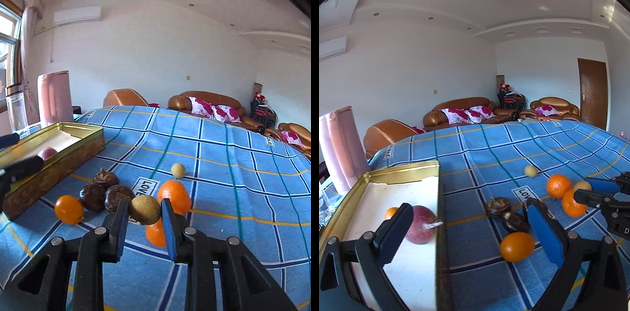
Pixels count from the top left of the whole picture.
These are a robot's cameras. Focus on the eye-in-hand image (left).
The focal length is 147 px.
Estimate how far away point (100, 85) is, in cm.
214.9
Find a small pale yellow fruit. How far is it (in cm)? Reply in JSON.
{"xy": [177, 170], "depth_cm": 25.1}
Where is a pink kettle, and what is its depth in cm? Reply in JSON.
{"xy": [54, 98], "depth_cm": 38.6}
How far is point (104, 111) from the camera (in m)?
0.489
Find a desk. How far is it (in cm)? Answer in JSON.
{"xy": [249, 191], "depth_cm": 21.8}
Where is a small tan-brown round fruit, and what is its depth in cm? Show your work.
Pixel: (145, 210)
Edges: (143, 194), (145, 225)
Apparent size = sqrt((145 - 143)**2 + (225 - 194)**2) = 31 px
Real size ~ 2.5 cm
Distance = focal length * real size / apparent size = 147 * 2.5 / 31 = 11.9 cm
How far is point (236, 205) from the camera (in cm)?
19.3
